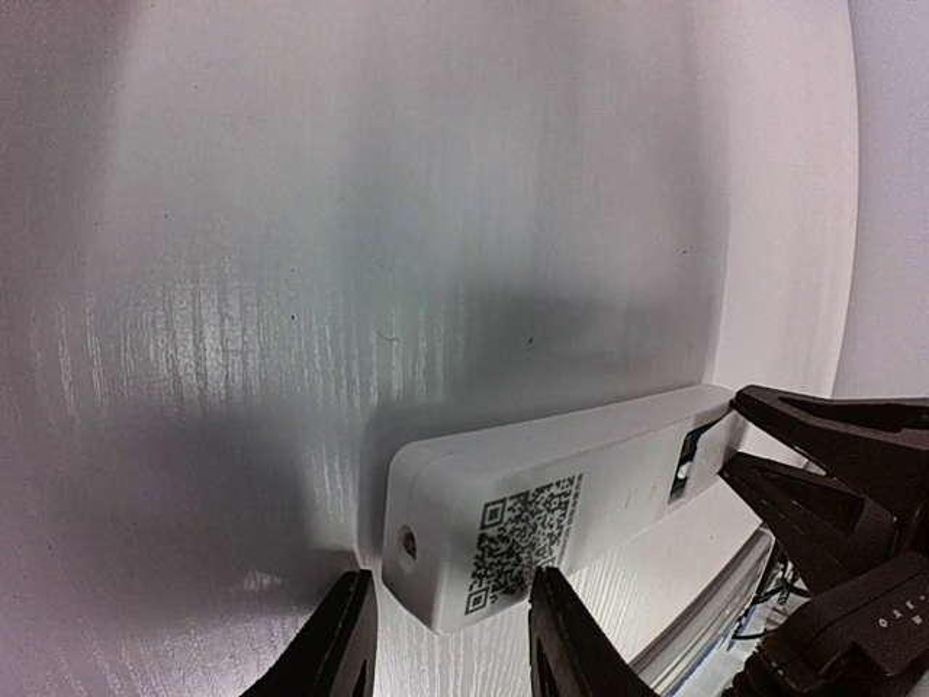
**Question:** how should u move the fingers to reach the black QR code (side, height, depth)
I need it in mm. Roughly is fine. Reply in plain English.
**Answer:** In the tool frame, the black QR code is offset from the fingertips by 15 millimeters to the right, 15 millimeters up and 5 millimeters forward.

